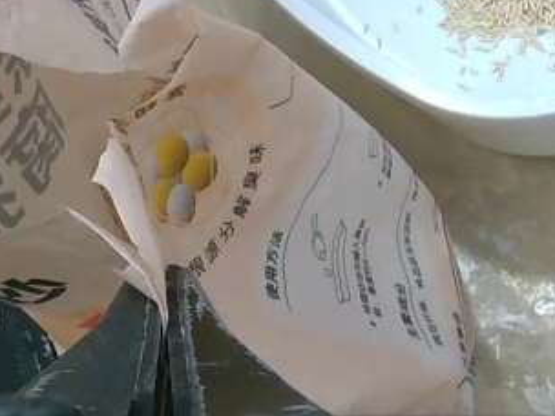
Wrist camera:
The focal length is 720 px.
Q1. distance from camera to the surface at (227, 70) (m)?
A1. 0.145

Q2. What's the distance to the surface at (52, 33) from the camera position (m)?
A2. 0.119

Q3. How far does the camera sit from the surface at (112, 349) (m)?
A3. 0.096

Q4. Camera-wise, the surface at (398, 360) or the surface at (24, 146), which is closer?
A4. surface at (24, 146)

